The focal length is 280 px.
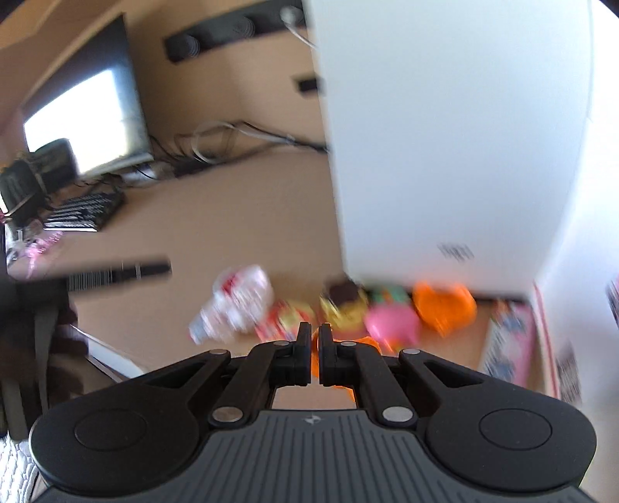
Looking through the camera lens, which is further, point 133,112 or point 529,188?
point 133,112

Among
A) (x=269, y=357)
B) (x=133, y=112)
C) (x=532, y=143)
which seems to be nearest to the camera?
(x=269, y=357)

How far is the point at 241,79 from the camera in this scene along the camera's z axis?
0.587 metres

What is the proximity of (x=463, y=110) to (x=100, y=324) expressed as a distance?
598 mm

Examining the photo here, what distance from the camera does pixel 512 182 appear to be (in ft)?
0.650

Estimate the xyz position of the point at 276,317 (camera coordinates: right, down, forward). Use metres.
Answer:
(-0.036, 0.060, 0.311)

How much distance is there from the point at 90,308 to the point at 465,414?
625mm

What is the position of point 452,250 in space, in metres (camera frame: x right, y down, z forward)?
(0.139, -0.012, 0.256)

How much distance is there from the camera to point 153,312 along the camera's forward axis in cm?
39.5

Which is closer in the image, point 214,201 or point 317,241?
point 317,241

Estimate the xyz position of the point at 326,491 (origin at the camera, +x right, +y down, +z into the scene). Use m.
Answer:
(0.003, 0.039, 0.038)

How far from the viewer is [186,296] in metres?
0.399

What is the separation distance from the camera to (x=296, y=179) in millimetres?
580

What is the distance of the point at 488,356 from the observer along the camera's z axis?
221 mm

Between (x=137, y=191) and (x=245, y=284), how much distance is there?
758mm

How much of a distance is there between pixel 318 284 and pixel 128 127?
2.250ft

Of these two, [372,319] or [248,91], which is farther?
[248,91]

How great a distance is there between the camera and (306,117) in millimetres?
630

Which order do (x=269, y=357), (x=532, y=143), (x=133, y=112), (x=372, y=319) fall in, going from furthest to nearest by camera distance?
(x=133, y=112) → (x=372, y=319) → (x=532, y=143) → (x=269, y=357)

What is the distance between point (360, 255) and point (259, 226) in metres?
0.230

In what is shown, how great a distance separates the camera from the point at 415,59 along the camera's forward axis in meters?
0.175

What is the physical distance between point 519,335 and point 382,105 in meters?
0.253

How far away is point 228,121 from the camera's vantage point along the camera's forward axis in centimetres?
67.0
